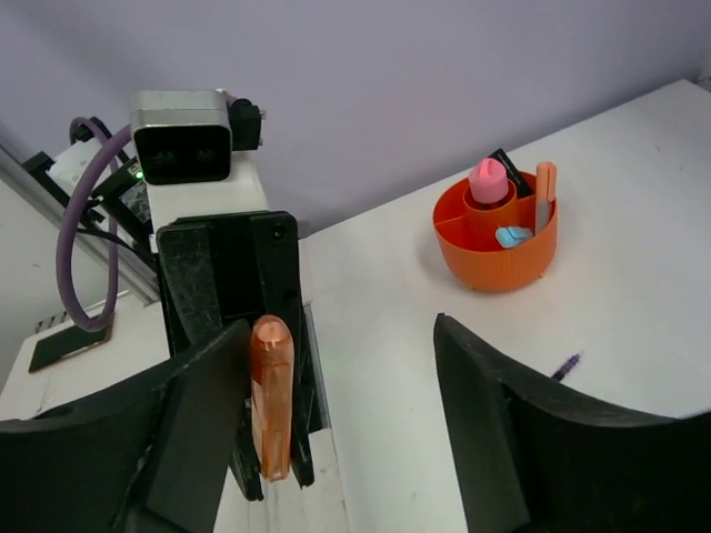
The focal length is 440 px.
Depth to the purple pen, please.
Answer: The purple pen is at a depth of 47 cm.
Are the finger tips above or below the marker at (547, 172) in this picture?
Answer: In the picture, the finger tips are below the marker at (547, 172).
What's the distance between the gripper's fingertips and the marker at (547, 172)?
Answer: Right now, the marker at (547, 172) is 43 cm from the gripper tips.
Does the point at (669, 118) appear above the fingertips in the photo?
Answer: Yes.
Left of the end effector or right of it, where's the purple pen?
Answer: The lateral correction needed for the purple pen is to the right.
